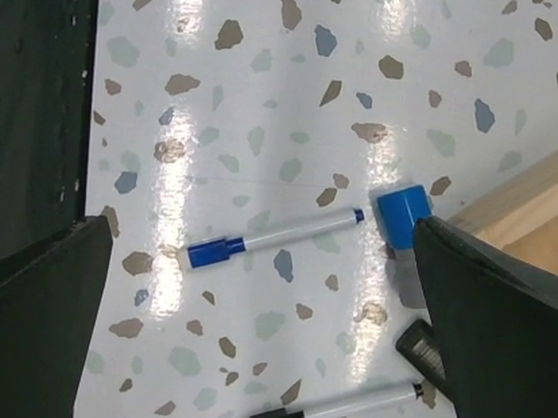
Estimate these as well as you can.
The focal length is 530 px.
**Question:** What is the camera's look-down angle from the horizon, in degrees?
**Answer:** 84

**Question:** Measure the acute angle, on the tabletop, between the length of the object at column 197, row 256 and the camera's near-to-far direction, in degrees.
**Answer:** 74

